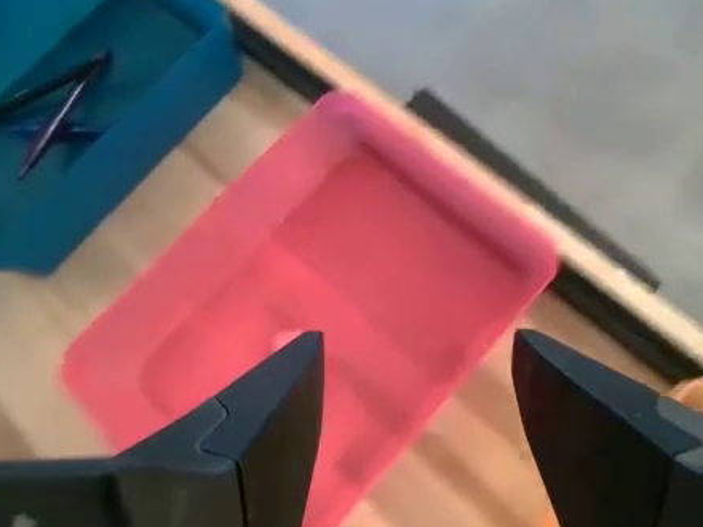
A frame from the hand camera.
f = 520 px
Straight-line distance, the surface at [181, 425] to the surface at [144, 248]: 363 millimetres.
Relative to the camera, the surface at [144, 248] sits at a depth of 402 millimetres.
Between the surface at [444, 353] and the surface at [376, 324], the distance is 51 millimetres.
